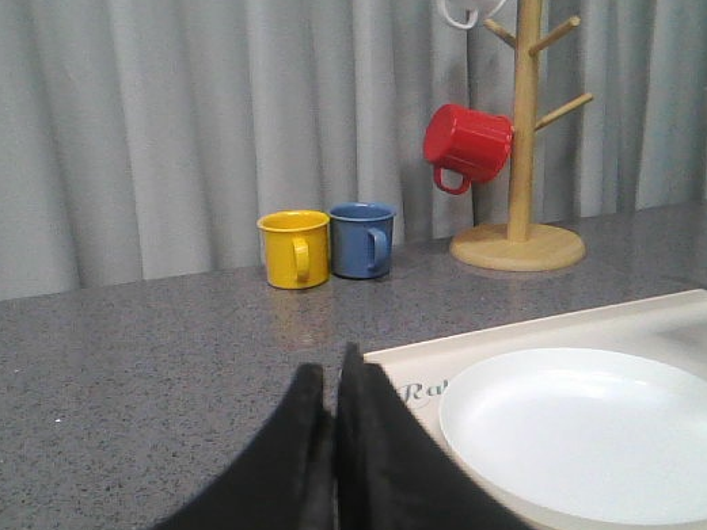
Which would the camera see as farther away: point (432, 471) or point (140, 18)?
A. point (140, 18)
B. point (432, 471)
A
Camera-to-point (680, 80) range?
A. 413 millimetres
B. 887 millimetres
B
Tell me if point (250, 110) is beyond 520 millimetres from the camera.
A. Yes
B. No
A
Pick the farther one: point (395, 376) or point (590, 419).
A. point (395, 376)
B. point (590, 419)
A
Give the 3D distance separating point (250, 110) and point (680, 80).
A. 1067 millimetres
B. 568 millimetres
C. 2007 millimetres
B
